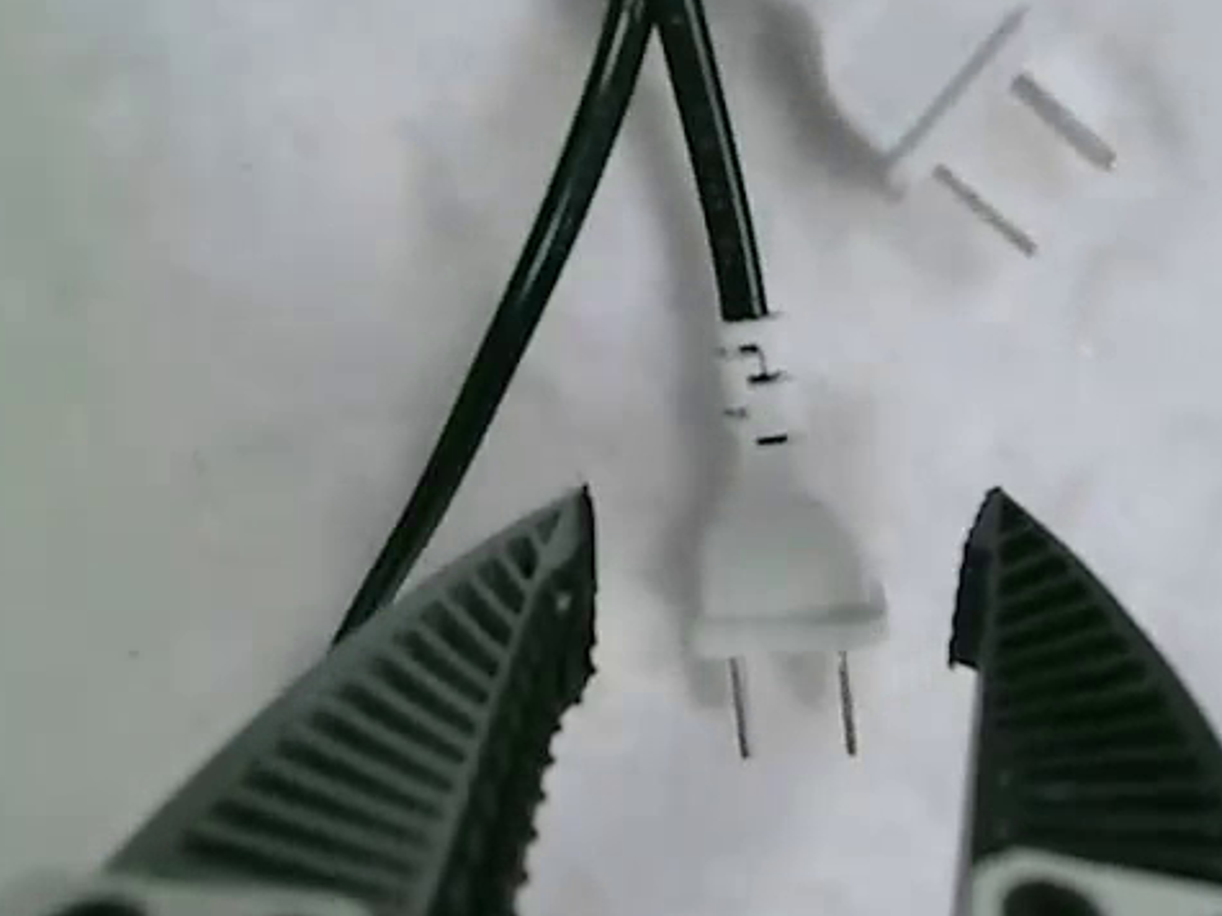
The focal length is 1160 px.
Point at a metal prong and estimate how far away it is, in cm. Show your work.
Position in the image: (1071, 122)
Endpoints: (1016, 78), (1111, 165)
Size in the image = sqrt((1111 - 1016)^2 + (165 - 78)^2) = 129 px
Physical size ≈ 1.6 cm
Depth = focal length * physical size / size in the image = 1160 * 1.6 / 129 = 14.4 cm
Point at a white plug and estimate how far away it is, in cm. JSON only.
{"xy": [935, 63], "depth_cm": 13.7}
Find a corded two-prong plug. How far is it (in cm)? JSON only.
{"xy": [785, 585], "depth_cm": 15.0}
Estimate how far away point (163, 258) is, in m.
0.153
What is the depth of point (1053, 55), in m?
0.143
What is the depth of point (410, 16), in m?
0.144
